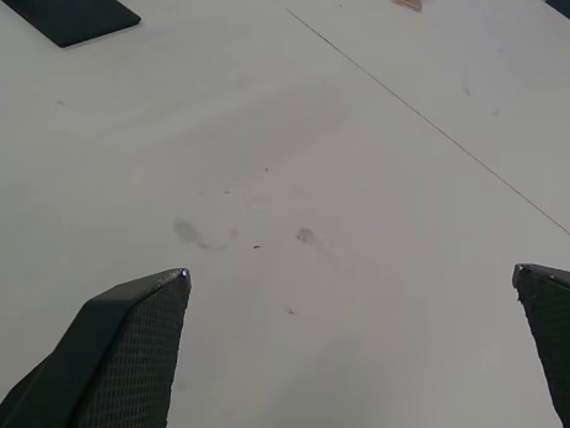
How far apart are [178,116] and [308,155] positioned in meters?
0.069

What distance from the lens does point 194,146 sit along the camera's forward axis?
23.3 centimetres

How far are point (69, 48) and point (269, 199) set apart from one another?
132mm

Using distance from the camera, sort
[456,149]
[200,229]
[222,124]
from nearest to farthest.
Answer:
[200,229] → [222,124] → [456,149]

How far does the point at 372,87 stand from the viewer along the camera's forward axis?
1.073 feet

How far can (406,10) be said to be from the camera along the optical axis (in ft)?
1.428

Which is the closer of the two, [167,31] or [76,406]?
[76,406]

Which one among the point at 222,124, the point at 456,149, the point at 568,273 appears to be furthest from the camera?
the point at 456,149

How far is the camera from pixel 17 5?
26.0 centimetres

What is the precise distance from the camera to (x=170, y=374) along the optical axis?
0.294ft

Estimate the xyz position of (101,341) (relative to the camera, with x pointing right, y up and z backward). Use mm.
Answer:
(-25, -18, -67)

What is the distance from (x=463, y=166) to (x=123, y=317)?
27.1 cm

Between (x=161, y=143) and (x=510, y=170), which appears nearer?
(x=161, y=143)

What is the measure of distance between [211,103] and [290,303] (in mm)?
123

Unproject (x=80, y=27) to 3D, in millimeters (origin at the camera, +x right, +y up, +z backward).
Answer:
(-110, 100, -264)

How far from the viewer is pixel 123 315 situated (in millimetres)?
72

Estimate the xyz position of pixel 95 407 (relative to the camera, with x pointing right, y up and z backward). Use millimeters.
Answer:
(-24, -24, -60)

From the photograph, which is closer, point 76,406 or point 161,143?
point 76,406

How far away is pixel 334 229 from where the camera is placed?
0.227 meters

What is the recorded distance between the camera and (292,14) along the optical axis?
361 mm

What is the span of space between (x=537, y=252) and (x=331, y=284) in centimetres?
14.2

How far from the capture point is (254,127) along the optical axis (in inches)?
10.14
